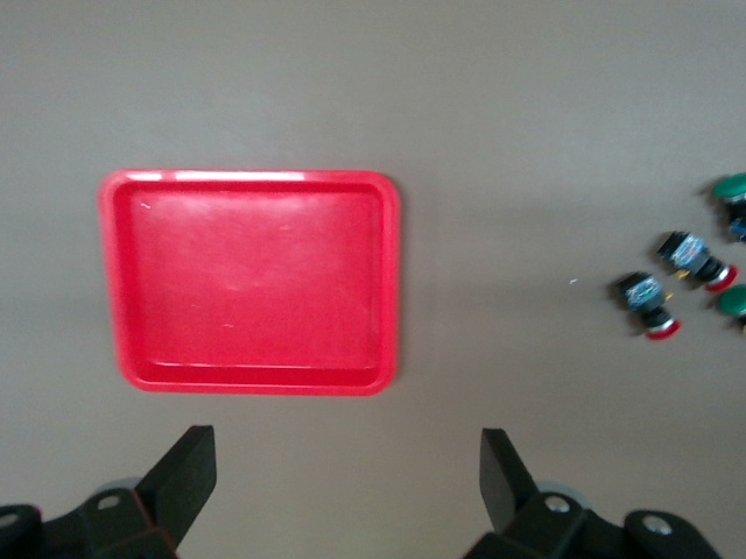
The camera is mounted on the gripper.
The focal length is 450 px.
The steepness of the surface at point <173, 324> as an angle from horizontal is 0°.
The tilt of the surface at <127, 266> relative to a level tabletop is 63°.
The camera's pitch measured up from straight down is 12°.
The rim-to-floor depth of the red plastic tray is 0.029 metres.
